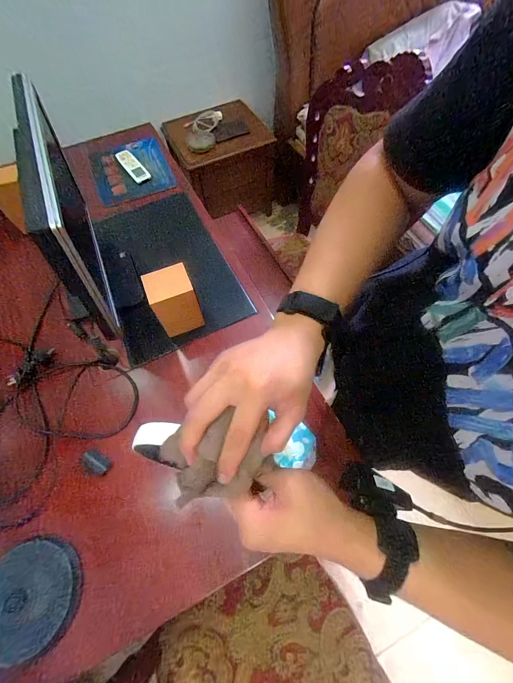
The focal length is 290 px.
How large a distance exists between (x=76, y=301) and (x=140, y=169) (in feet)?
1.654

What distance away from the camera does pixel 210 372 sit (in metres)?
0.264

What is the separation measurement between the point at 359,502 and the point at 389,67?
37.10 inches

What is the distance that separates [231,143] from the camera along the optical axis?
1336 millimetres

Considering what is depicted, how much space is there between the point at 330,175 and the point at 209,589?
110.9 centimetres

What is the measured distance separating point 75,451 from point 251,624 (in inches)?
21.41

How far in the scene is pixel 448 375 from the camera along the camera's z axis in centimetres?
26.3

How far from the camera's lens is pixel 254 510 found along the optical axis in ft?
0.820

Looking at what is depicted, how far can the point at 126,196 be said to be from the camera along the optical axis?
90.3cm

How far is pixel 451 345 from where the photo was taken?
0.258 m

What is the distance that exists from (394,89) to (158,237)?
72.1cm

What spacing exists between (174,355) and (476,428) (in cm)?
56.8

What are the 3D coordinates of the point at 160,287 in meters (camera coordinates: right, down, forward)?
(-0.190, -0.107, 0.570)

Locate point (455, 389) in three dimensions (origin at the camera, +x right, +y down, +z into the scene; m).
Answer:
(0.170, 0.041, 0.254)

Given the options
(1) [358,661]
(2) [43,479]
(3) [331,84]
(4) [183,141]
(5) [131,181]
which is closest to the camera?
(2) [43,479]

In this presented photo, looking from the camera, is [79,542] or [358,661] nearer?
[79,542]

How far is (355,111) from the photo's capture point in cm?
77.0

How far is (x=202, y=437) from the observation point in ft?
0.800

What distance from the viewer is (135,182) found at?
0.894 meters

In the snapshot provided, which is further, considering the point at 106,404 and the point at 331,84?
the point at 331,84

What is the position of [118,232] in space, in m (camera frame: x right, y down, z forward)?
(-0.364, -0.288, 0.758)

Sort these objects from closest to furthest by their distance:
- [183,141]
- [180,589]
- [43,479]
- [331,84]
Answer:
[180,589], [43,479], [331,84], [183,141]

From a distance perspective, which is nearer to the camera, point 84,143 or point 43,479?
point 43,479
